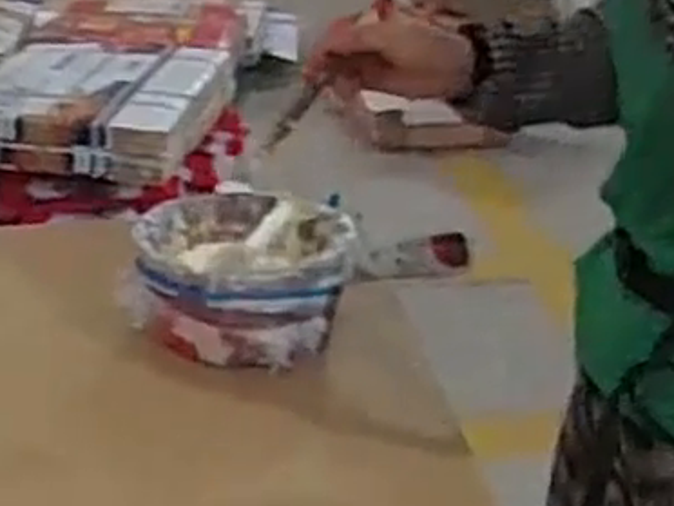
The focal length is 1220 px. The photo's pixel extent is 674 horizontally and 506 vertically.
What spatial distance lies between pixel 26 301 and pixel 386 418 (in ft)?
1.31

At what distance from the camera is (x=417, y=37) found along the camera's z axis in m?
1.04

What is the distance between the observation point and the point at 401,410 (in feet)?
3.12

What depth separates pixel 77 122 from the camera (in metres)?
2.08

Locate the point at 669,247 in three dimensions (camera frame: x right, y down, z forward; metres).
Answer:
(0.248, -0.004, 0.941)

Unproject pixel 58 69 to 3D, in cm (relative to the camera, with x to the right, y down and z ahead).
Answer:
(-50.3, -33.1, 218.3)

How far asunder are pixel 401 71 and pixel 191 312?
0.27 metres

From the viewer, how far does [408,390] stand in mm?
1000

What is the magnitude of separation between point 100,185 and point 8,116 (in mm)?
197

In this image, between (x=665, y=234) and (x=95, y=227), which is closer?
(x=665, y=234)

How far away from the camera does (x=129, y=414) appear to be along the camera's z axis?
971 mm

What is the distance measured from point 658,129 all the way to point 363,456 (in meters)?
0.32

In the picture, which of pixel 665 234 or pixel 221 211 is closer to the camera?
pixel 665 234

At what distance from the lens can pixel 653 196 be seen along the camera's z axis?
0.94m

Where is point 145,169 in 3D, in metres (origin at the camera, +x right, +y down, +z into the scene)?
(-0.324, -0.141, 2.047)

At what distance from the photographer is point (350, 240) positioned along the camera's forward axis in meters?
1.07

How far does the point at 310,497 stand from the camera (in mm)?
873

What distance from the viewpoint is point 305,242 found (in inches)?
44.26

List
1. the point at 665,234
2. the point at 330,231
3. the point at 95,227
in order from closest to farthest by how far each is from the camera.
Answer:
1. the point at 665,234
2. the point at 330,231
3. the point at 95,227

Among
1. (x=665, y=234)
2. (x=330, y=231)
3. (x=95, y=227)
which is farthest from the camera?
(x=95, y=227)

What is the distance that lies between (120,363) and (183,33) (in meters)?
1.56

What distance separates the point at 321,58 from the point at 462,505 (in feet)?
1.41

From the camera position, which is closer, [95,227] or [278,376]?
[278,376]
